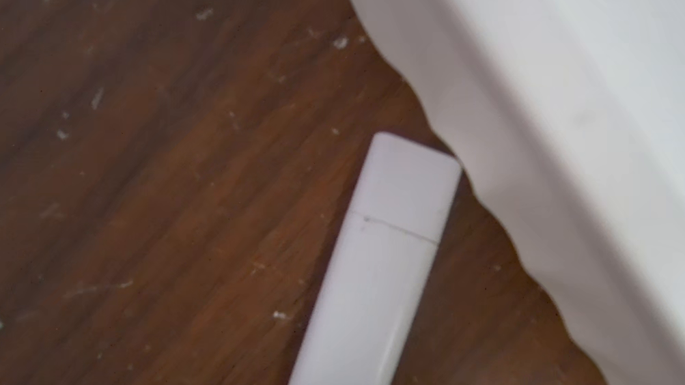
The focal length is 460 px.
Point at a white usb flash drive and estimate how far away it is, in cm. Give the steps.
Position in the image: (383, 255)
Endpoints: (327, 269), (418, 299)
Size in pixels = √((418 - 327)² + (299 - 269)²) = 96 px
Real size ≈ 2.0 cm
Distance = focal length · real size / size in pixels = 460 · 2.0 / 96 = 9.6 cm
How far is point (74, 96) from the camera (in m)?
0.100
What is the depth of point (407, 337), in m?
0.098
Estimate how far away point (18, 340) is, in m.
0.101
